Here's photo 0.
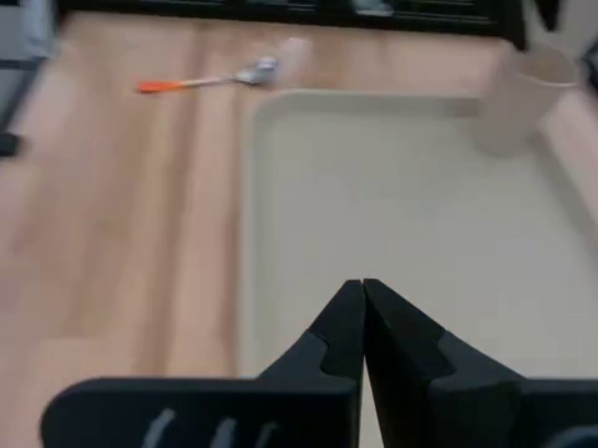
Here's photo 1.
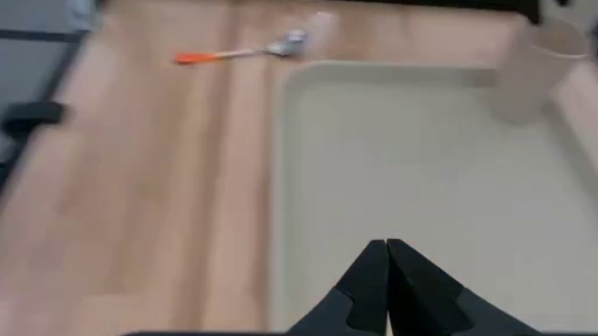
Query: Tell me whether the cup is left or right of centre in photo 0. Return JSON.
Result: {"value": "right"}
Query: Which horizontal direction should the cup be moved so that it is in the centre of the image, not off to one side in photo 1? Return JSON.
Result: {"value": "left"}
